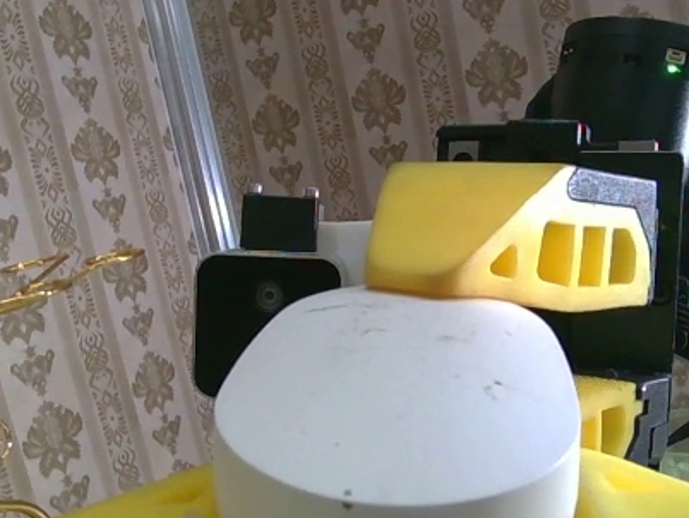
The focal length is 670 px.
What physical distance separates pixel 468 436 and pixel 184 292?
32.38 inches

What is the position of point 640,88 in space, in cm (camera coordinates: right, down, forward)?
(9.8, -5.7, 21.3)

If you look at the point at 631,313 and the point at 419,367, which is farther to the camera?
the point at 631,313

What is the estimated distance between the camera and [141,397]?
2.558 ft

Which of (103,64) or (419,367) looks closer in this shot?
(419,367)

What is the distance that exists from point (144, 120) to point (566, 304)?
788mm

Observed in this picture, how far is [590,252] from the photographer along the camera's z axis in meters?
0.116

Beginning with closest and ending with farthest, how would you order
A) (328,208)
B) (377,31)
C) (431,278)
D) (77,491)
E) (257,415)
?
(257,415)
(431,278)
(77,491)
(377,31)
(328,208)

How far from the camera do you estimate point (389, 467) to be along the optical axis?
61 mm

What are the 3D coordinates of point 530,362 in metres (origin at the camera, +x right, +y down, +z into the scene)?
(0.022, 0.012, 0.077)

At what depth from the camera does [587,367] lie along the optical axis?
6.19 inches

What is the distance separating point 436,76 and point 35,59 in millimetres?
422

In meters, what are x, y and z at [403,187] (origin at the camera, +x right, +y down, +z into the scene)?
(0.010, -0.012, 0.108)

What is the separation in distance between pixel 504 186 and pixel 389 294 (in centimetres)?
2.6

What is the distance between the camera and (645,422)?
5.42 inches

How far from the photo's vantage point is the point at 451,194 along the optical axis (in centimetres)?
10.4

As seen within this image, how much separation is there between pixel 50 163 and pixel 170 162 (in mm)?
176

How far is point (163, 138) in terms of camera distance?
85.1cm

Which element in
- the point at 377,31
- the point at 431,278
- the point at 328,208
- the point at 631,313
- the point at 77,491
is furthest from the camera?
the point at 328,208

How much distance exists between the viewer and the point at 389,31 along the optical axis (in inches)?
29.59

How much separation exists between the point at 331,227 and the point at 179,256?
0.695 meters

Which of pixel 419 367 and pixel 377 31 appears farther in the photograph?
pixel 377 31

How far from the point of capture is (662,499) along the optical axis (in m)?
0.069
